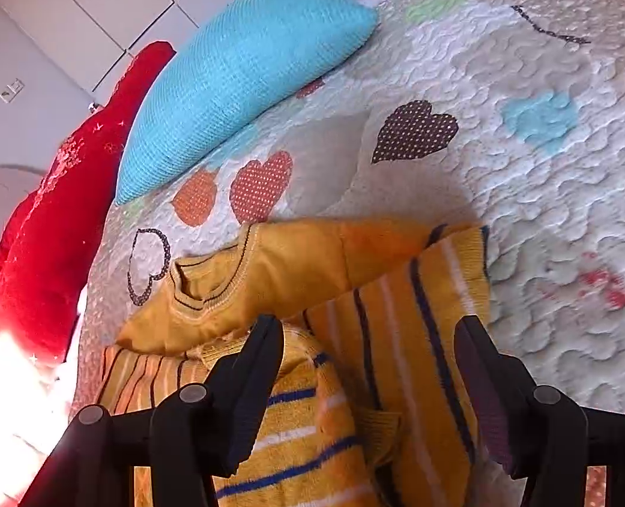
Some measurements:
[INFO] Euclidean distance the spot at pixel (433, 434) to the spot at pixel (425, 51) (millimetres): 338
[INFO] Euclidean distance the spot at pixel (434, 480) to the spot at pixel (274, 350) (millimetres): 99
[INFO] Euclidean distance the spot at pixel (381, 177) to the spot at pixel (423, 342) (millimetres): 146
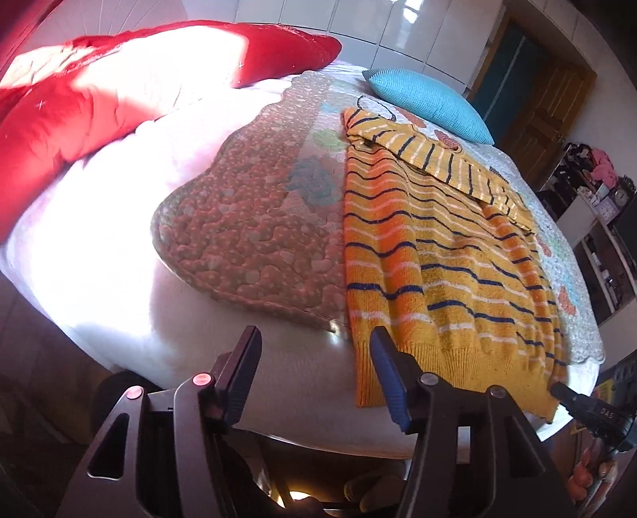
[INFO] Euclidean distance the spot at pixel (282, 184) to the spot at pixel (441, 95) (millimetres): 626
[INFO] Euclidean distance the spot at pixel (288, 132) to the spot at pixel (233, 183) (millimetres): 152
[INFO] Euclidean distance the spot at pixel (331, 333) to the spot at pixel (295, 421) (millimetres): 64
